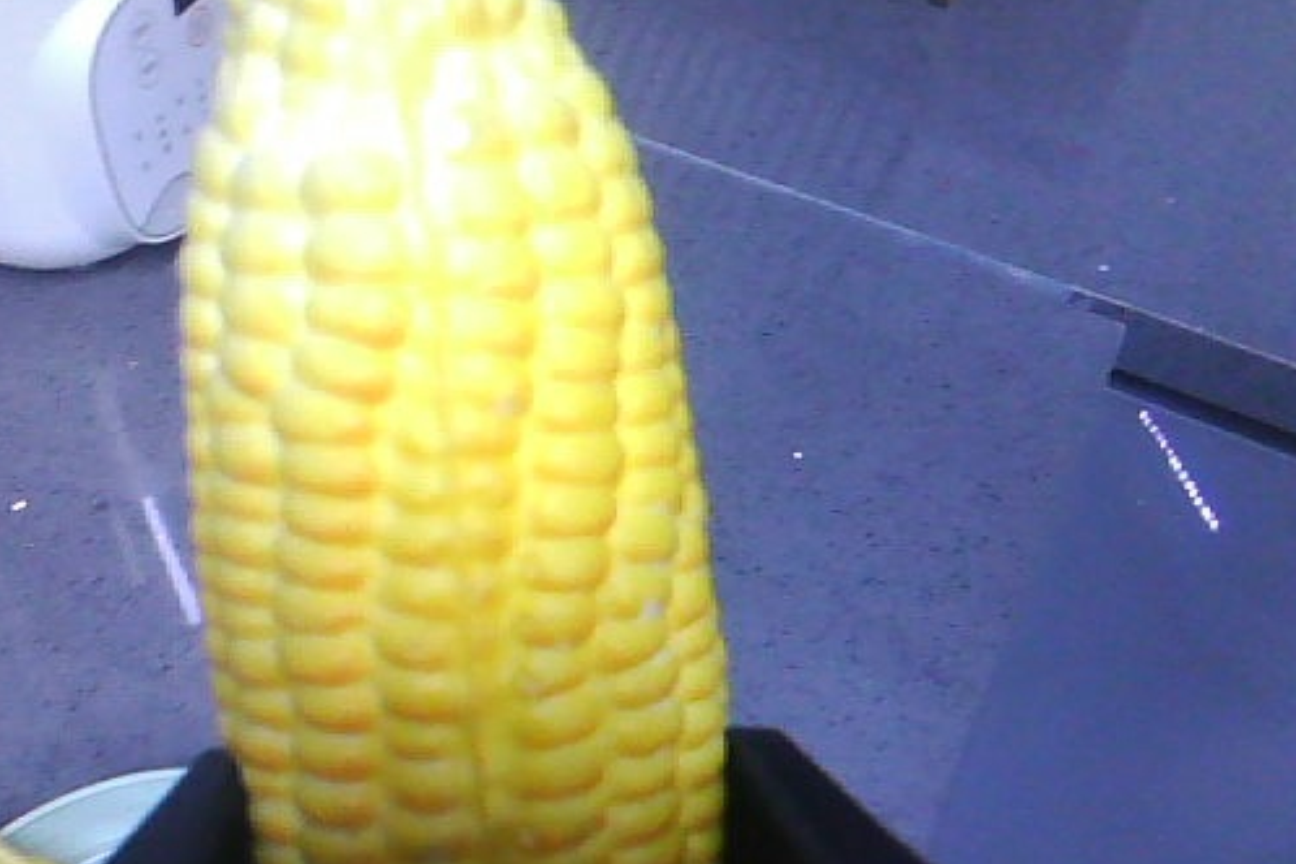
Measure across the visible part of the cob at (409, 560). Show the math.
True span ≈ 3.9 cm
Opposite edges: (200, 574), (707, 541)
Span in the image = √((707 - 200)² + (574 - 541)²) = 508 px
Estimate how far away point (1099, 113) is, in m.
0.698
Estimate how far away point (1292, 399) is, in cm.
58.9
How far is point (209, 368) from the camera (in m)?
0.092
